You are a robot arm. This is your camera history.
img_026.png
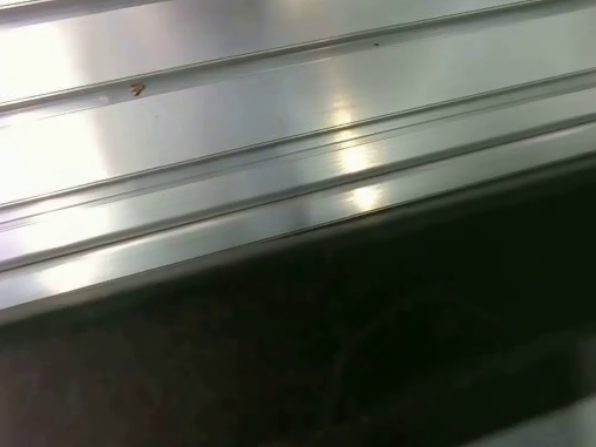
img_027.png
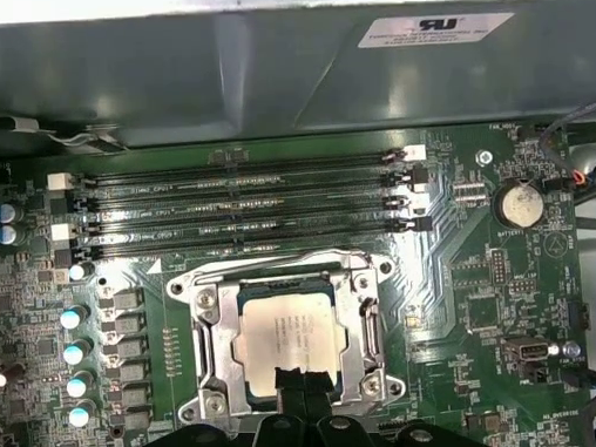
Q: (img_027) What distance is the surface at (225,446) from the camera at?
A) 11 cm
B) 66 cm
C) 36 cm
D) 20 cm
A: A
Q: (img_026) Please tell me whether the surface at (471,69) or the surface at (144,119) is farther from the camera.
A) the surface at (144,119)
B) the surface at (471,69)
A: B
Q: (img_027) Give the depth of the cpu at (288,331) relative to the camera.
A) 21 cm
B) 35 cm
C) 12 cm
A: A
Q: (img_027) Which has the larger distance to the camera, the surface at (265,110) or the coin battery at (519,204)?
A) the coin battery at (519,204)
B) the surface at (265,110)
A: A
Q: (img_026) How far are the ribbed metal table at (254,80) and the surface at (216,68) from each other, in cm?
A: 2 cm
